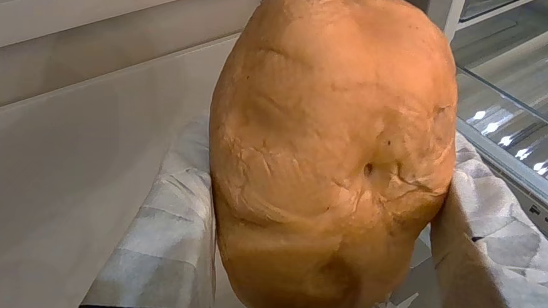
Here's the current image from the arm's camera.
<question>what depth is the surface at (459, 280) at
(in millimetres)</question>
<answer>100 millimetres</answer>
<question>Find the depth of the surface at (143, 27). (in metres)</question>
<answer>0.225 metres</answer>
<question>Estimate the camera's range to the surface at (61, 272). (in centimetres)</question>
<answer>28.1 centimetres</answer>
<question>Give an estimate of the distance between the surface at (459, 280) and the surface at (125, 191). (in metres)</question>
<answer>0.224 metres</answer>
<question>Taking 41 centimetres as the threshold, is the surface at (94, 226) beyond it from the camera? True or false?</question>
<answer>false</answer>
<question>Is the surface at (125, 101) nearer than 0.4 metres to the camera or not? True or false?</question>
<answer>true</answer>
